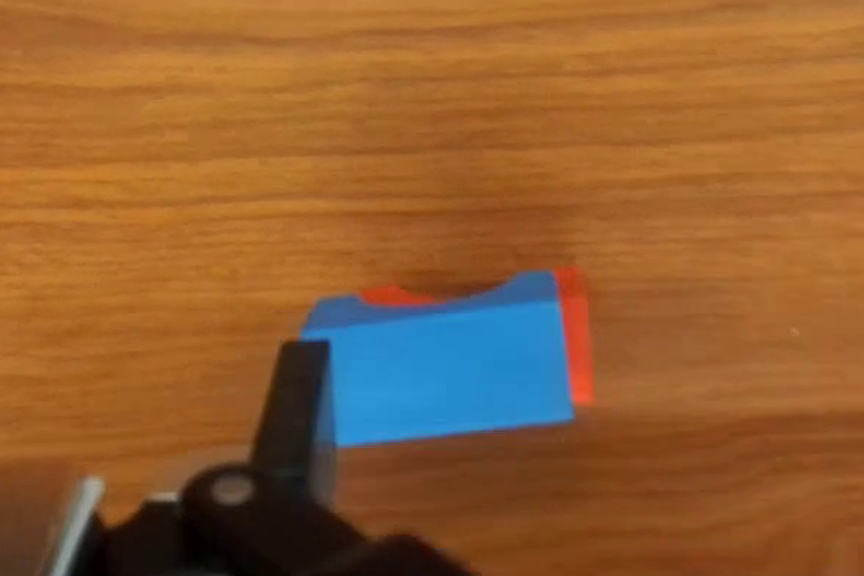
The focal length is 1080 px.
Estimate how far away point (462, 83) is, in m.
0.293
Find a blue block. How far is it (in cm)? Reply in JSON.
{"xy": [443, 366], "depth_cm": 26.0}
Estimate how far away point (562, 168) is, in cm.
29.9
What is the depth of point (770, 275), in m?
0.306
